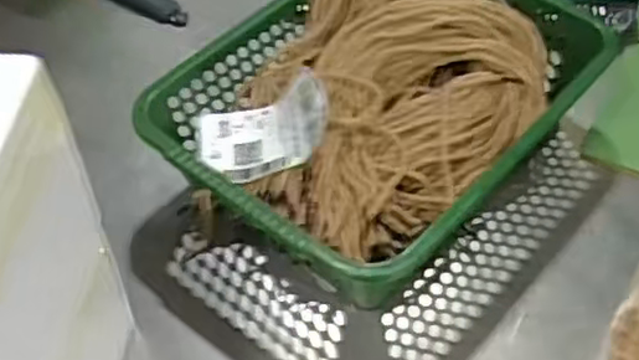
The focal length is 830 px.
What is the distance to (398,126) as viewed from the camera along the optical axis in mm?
742

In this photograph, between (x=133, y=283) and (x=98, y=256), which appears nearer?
(x=98, y=256)

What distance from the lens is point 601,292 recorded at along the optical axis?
2.177ft

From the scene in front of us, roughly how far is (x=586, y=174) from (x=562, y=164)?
0.92 inches

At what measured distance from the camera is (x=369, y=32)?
2.549 ft

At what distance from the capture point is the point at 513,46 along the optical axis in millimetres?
761

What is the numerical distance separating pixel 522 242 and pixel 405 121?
0.152 meters

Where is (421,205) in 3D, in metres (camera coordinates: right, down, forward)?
(0.087, 0.022, 0.702)

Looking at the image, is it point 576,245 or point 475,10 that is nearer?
point 576,245

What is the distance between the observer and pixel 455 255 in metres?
0.689

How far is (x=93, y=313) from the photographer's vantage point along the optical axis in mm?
564

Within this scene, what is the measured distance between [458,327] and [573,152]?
0.223m

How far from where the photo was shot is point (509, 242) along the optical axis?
697 millimetres

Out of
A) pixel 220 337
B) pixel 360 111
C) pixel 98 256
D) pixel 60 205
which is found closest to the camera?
pixel 60 205

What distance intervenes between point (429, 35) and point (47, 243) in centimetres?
43.3

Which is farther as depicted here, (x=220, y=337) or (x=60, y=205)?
(x=220, y=337)

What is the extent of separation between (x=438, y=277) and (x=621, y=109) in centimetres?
26.2

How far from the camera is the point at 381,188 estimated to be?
695 mm

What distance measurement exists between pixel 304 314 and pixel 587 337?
224 millimetres

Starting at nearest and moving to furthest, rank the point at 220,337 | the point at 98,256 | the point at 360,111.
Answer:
the point at 98,256 → the point at 220,337 → the point at 360,111

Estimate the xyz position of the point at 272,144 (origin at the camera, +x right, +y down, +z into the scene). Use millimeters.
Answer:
(-40, -30, 710)

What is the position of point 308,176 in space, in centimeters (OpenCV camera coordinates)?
(-0.9, -0.3, 68.0)

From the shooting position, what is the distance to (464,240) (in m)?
0.699
